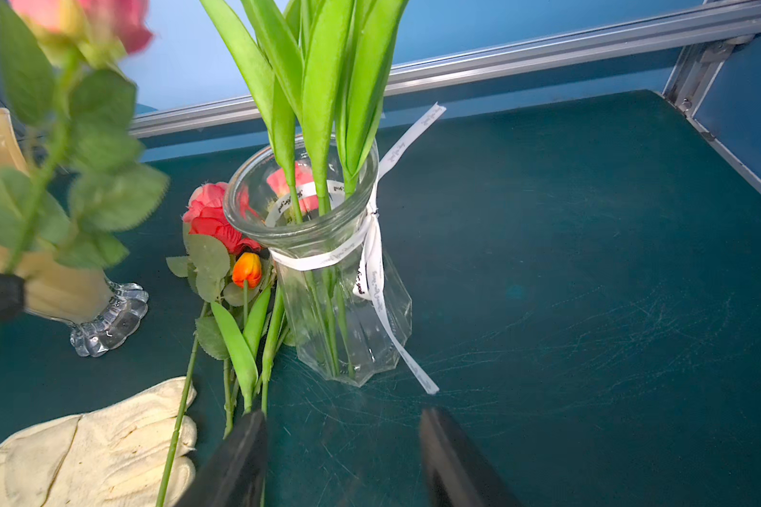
Question: What planar move lines the claw up with the white ribbon, no forward motion, in meters?
Answer: 0.018 m to the right; 0.002 m up

Question: which way to nudge the arm for the orange tulip, left or right
Answer: left

Question: Along the line the hand is pointing, how far ahead of the fingertips does the white ribbon lie, in meters?
Answer: 0.128 m

Question: How far forward must the end effector still travel before its fingertips draw even with the orange tulip, in meters?
Answer: 0.268 m

